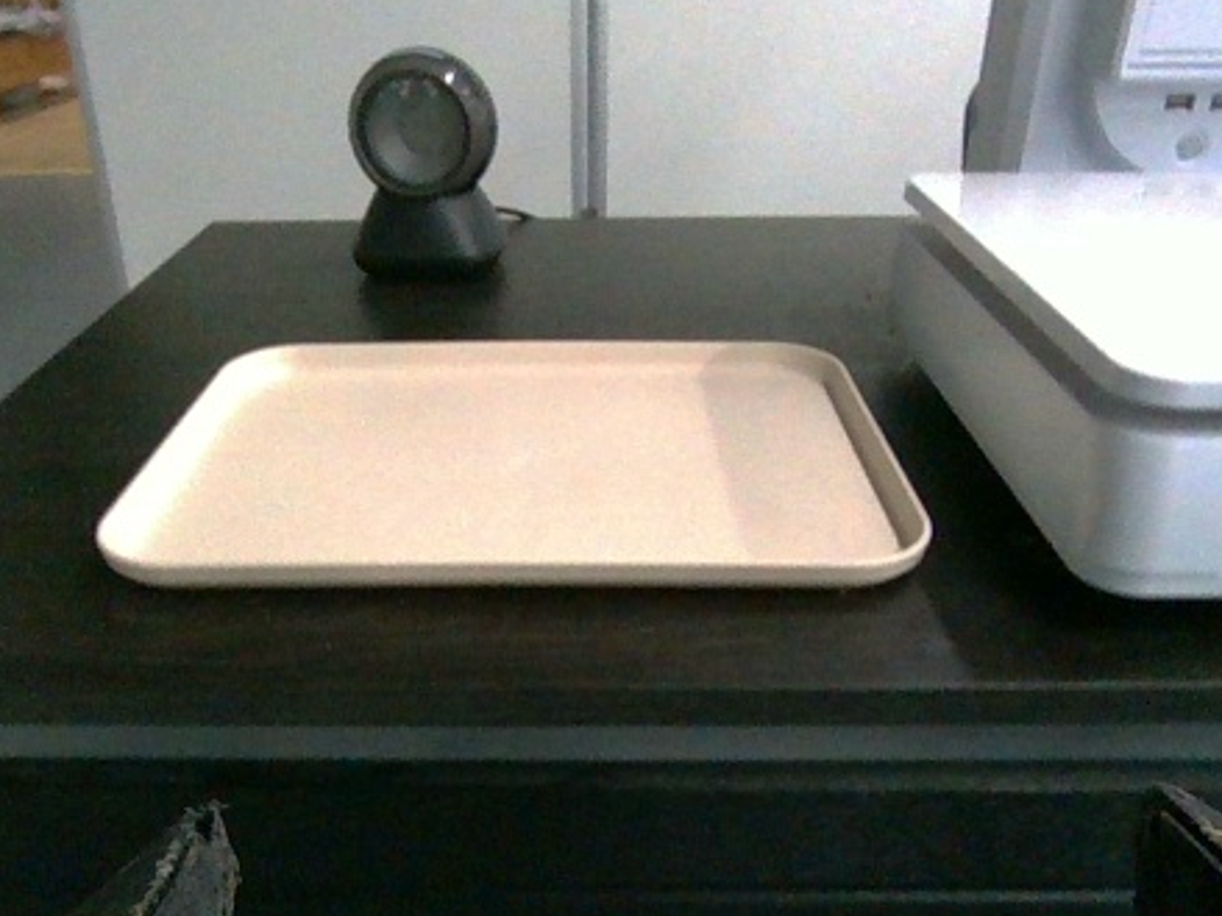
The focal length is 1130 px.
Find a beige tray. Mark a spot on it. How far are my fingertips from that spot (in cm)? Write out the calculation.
Where the fingertips would meet: at (674, 828), depth ~ 10.0 cm
Beige tray: at (510, 463), depth ~ 47.7 cm
Forward = object depth - fingertip depth = 47.7 - 10.0 = 37.7 cm
Right of the fingertips ~ -3.7 cm
Down from the fingertips ~ -7.0 cm
Distance = sqrt(forward**2 + right**2 + down**2) = sqrt(37.7**2 + (-3.7)**2 + (-7.0)**2) = 38.5 cm
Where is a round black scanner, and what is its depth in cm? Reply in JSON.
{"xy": [427, 160], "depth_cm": 68.9}
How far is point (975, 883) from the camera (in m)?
0.370
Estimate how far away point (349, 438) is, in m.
0.503
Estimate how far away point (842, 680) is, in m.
0.345
